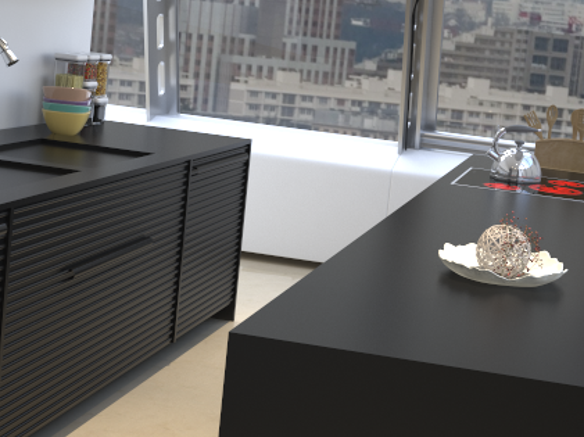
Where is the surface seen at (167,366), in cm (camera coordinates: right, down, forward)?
(-49, 59, 504)

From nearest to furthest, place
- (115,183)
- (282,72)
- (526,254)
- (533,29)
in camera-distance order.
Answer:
(526,254)
(115,183)
(533,29)
(282,72)

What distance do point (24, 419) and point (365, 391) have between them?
1821mm

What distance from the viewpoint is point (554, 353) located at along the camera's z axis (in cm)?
244

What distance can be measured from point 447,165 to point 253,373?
4666mm

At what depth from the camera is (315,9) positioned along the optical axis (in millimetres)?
7161

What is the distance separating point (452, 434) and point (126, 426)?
7.29 feet

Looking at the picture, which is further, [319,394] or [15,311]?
[15,311]

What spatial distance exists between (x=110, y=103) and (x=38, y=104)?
2.41 meters

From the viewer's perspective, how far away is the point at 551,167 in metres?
5.72

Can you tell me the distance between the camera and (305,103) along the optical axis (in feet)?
24.4

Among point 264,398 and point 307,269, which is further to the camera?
point 307,269

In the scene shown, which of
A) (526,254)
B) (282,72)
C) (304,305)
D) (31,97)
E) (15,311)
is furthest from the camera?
(282,72)

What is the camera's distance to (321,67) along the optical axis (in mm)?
7302

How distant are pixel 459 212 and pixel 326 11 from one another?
3.28m

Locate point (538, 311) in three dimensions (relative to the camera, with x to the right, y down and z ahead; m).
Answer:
(0.56, 0.21, 2.79)

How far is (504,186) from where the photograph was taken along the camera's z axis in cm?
489

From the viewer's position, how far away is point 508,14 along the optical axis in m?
6.84

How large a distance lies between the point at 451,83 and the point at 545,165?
1.51 meters

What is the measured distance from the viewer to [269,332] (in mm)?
2416

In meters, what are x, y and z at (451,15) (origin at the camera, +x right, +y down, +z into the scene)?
(0.91, -1.16, 6.94)

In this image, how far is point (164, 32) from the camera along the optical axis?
7441mm

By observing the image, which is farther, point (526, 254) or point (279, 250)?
point (279, 250)
